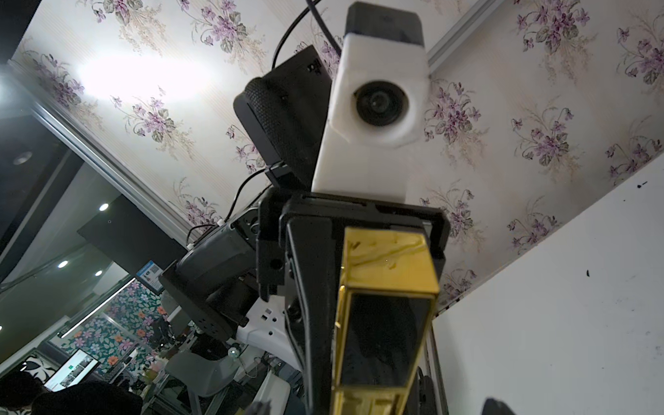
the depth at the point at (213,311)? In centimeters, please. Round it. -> I'd say 44 cm.
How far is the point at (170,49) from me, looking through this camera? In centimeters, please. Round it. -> Looks like 66 cm.
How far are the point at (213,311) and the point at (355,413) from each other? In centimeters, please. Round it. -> Around 39 cm, point to point.
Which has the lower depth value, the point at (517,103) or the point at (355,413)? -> Looks like the point at (355,413).
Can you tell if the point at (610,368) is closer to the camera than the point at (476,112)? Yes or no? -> Yes.
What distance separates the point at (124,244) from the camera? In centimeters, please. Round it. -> Approximately 82 cm.
